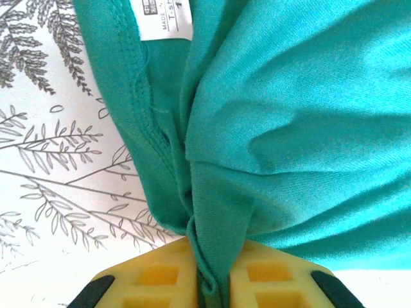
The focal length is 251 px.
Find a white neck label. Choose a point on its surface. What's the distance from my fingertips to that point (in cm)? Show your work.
Where the fingertips would meet: at (212, 245), depth ≈ 9.4 cm
White neck label: at (164, 16), depth ≈ 8.0 cm
Ahead = object depth - fingertip depth = 8.0 - 9.4 = -1.4 cm
Right of the fingertips ≈ -1.6 cm
Down from the fingertips ≈ -7.9 cm
Total distance = √(ahead² + right² + down²) = √((-1.4)² + (-1.6)² + (-7.9)²) = 8.2 cm
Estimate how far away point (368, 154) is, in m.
0.08
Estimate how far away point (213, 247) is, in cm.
7.2
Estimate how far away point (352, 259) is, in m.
0.10
